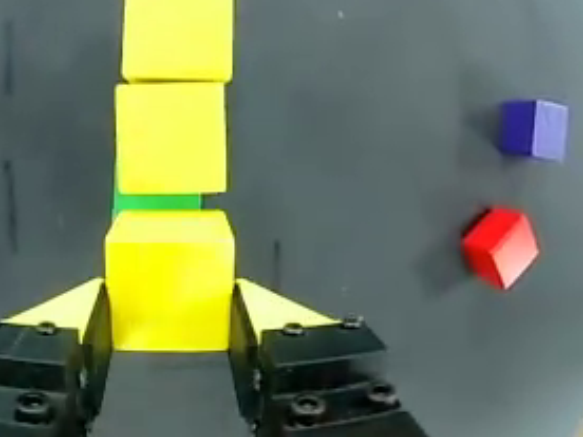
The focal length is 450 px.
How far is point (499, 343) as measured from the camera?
275 mm

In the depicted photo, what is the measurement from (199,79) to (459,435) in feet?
1.014

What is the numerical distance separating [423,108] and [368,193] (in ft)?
0.176

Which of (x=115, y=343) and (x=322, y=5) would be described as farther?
(x=322, y=5)

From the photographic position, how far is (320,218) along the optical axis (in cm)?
22.4

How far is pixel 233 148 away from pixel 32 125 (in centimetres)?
9.8

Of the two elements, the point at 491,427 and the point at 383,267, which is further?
the point at 491,427

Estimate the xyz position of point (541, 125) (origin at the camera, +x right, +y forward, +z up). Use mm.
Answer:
(141, 215, 40)

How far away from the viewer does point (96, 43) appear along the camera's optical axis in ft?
0.594

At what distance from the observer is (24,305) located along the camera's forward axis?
19.8cm

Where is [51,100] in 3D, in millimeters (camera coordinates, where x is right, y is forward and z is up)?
(-112, 181, 54)

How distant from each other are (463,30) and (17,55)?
241 mm

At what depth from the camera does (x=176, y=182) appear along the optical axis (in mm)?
118

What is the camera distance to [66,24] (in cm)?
17.5

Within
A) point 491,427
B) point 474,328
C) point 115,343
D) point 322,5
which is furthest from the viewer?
point 491,427

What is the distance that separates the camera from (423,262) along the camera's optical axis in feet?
0.803

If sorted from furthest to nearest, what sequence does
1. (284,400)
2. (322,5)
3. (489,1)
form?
(489,1) > (322,5) > (284,400)

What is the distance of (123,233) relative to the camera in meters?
0.113

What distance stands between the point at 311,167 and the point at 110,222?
0.330ft

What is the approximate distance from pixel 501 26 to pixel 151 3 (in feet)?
0.717

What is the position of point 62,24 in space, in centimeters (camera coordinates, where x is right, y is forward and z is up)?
(-10.7, 17.5, 9.1)

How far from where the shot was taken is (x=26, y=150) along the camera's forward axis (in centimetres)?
18.3

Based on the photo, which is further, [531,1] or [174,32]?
[531,1]
